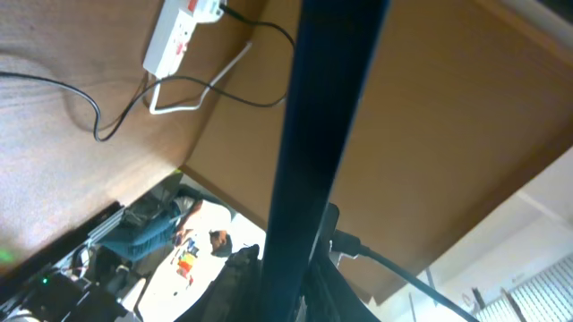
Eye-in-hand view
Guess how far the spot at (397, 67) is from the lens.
Approximately 699 mm
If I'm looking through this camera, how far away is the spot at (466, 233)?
Approximately 806 mm
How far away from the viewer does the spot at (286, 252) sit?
Approximately 70 mm
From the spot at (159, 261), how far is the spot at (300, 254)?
Approximately 2504 mm
